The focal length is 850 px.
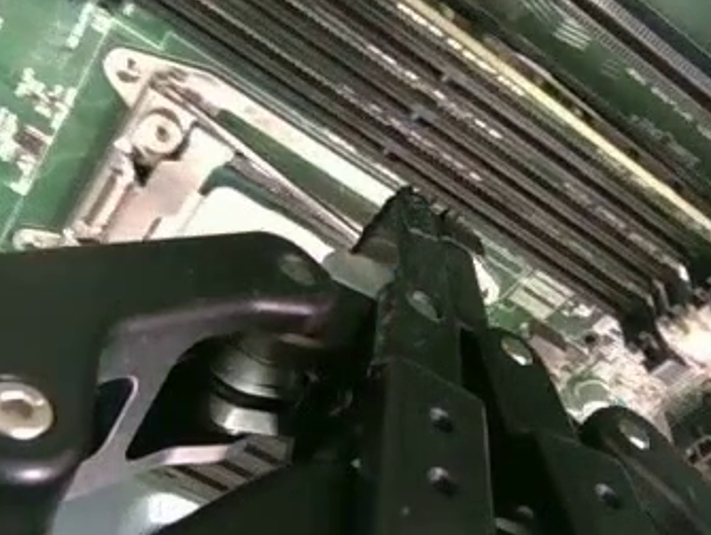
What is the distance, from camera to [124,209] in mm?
191

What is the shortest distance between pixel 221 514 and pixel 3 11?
0.138m

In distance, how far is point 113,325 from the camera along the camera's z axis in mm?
84

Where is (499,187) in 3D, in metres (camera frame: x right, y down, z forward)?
(0.031, -0.017, 0.182)

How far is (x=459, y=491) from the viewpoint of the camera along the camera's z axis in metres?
0.081

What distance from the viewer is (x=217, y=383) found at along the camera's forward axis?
107mm

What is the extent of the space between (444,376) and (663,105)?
0.319 feet

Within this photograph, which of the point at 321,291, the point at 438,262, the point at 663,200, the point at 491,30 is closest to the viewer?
the point at 321,291

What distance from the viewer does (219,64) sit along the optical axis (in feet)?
0.579

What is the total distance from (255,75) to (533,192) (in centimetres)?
6.4

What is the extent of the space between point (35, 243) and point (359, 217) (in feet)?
0.267

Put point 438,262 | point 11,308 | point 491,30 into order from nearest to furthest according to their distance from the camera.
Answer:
point 11,308
point 438,262
point 491,30

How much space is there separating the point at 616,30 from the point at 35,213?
13.7 centimetres

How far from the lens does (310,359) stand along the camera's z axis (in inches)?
4.30

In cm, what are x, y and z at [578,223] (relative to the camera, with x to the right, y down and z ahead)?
(4.9, -0.9, 18.5)

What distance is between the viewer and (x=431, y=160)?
0.182 meters

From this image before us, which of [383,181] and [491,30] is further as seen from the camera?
[383,181]

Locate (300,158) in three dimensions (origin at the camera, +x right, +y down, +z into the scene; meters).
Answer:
(-0.012, -0.024, 0.184)

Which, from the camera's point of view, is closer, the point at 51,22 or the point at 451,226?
the point at 451,226

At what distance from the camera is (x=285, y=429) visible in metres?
0.109

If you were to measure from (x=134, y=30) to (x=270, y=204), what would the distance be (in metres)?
0.046

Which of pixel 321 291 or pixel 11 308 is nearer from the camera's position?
pixel 11 308

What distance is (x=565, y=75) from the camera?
0.557 ft
